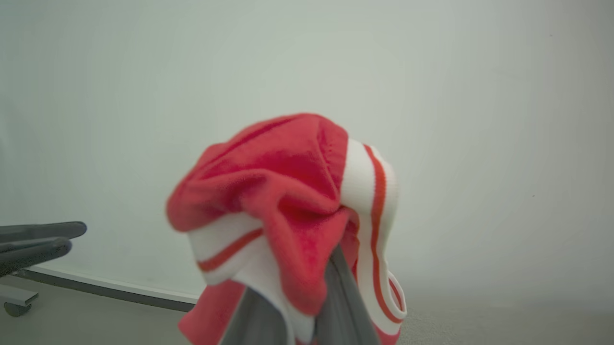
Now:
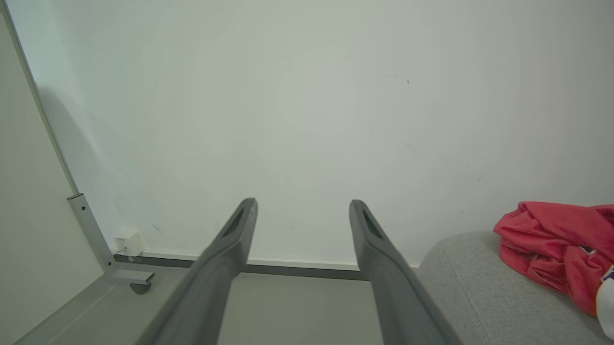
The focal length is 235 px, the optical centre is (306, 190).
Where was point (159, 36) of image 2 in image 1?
[110, 54]
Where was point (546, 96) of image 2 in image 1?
[446, 187]
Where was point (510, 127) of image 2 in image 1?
[417, 206]
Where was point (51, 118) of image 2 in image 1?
out of view
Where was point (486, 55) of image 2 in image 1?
[403, 146]
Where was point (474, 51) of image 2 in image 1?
[394, 141]
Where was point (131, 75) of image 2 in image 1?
[70, 83]
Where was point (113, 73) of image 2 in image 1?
[50, 75]
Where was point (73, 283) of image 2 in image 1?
out of view
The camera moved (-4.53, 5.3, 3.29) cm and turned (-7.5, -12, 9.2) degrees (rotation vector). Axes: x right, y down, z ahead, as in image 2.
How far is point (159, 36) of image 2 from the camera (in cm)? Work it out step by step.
In image 1: (110, 54)
Lens distortion: too large to triangulate
Depth ≈ 61.0 cm
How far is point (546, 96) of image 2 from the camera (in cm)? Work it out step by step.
In image 1: (446, 187)
Lens distortion: too large to triangulate
Depth ≈ 48.4 cm
